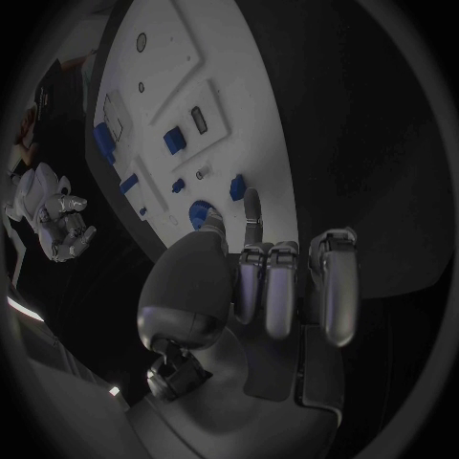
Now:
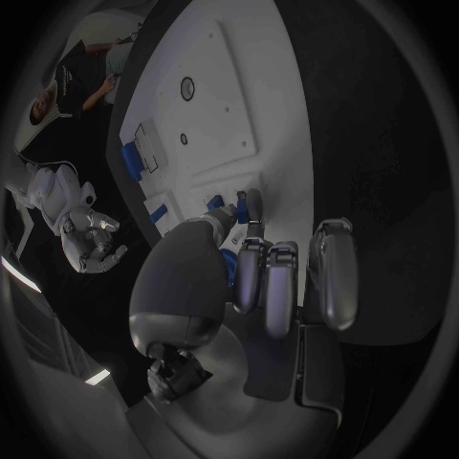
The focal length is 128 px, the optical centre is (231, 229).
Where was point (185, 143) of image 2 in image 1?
[142, 91]
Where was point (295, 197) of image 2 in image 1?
[250, 90]
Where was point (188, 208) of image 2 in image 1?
[156, 167]
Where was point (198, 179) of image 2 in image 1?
[158, 124]
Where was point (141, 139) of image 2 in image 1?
[108, 110]
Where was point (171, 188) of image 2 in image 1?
[139, 153]
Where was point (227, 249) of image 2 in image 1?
[197, 198]
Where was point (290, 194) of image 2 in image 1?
[243, 89]
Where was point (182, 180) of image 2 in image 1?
[146, 136]
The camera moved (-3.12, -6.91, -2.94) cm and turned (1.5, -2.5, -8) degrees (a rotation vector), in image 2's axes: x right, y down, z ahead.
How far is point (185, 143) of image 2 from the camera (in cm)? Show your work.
Same point in image 1: (142, 91)
Lens distortion: too large to triangulate
Depth by eye ≈ 14.5 cm
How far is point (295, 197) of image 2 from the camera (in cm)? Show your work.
Same point in image 1: (250, 90)
Lens distortion: too large to triangulate
Depth by eye ≈ 12.1 cm
